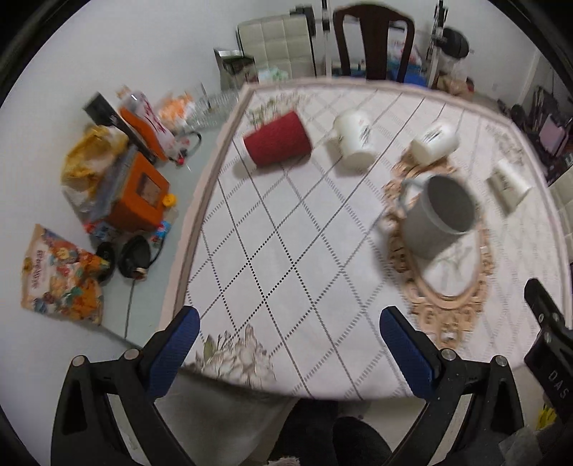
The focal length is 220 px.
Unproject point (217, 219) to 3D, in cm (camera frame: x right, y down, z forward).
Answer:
(-12.2, -4.0, 36.3)

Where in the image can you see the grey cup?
[437, 217]

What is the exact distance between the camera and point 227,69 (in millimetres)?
750

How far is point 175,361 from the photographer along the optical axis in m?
0.08

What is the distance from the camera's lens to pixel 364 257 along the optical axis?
0.30 m

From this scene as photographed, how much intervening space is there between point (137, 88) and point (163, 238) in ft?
1.55

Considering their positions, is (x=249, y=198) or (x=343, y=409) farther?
(x=343, y=409)

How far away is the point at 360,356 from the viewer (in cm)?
25.0

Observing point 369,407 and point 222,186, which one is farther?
point 369,407

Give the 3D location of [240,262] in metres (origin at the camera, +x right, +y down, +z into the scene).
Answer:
(-0.073, 0.030, 0.327)

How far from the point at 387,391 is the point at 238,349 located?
0.22 metres

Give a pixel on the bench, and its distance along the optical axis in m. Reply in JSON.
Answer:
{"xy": [272, 229], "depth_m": 0.339}

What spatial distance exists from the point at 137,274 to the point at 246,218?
23.5 centimetres

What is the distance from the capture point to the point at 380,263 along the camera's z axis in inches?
11.49

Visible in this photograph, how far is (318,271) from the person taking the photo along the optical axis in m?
0.30

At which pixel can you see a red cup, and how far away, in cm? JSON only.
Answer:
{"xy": [278, 143], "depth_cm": 33.1}

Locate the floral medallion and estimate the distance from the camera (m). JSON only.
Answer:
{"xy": [451, 283], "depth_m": 0.259}

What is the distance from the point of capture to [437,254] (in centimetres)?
26.4

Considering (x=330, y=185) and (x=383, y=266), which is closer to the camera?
(x=383, y=266)

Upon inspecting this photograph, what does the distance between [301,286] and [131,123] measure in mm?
477

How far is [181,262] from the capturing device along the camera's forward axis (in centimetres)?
34.5
